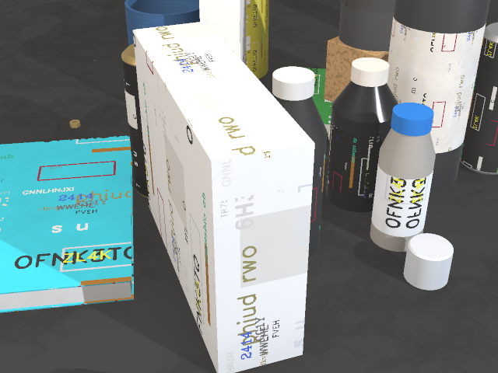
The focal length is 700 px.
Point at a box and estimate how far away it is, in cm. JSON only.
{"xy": [226, 193], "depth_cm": 37.7}
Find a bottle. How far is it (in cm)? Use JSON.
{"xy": [359, 135], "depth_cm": 56.9}
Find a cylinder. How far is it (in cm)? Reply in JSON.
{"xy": [428, 261], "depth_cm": 50.7}
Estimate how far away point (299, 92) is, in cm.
48.6
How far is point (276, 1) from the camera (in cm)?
110.2
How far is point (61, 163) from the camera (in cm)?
64.4
